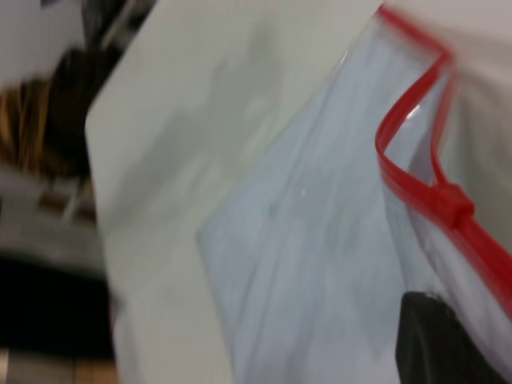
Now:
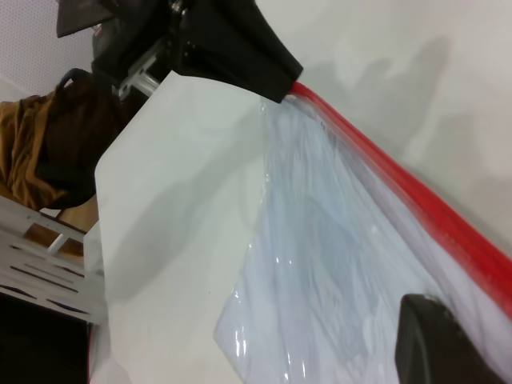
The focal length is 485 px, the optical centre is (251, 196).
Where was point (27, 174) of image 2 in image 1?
[36, 148]
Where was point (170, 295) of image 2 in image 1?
[159, 222]
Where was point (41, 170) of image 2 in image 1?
[49, 141]
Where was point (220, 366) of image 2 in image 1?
[207, 279]
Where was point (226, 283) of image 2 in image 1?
[210, 199]
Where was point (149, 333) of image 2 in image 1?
[141, 262]
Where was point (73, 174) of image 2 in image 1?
[81, 143]
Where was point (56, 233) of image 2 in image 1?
[69, 200]
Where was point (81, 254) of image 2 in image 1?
[96, 219]
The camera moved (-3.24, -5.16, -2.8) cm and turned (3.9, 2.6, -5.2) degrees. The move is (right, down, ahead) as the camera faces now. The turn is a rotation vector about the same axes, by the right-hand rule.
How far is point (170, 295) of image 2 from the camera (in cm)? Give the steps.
Match in image 1: (159, 222)
Lens distortion: small
With the camera's turn undone = (159, 222) rotated by (-3.9, -2.6, 5.2) degrees = (132, 246)
Parallax in y = 246 − 295 = -49 px
Pixels from centre = 246 − 196 = 50 px
Depth = (focal length × move down − pixels from centre × move ahead) ÷ parallax = (485 × (-5.16) − 50 × (-2.8)) ÷ (-49) = (-2502.6 − (-140)) ÷ (-49) = -2362.6 ÷ (-49) = 48.2 cm
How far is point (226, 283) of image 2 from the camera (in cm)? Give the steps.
Match in image 1: (210, 199)
Lens distortion: small
With the camera's turn undone = (210, 199) rotated by (-3.9, -2.6, 5.2) degrees = (186, 227)
Parallax in y = 227 − 283 = -56 px
Pixels from centre = 227 − 196 = 31 px
Depth = (focal length × move down − pixels from centre × move ahead) ÷ parallax = (485 × (-5.16) − 31 × (-2.8)) ÷ (-56) = (-2502.6 − (-86.8)) ÷ (-56) = -2415.8 ÷ (-56) = 43.1 cm
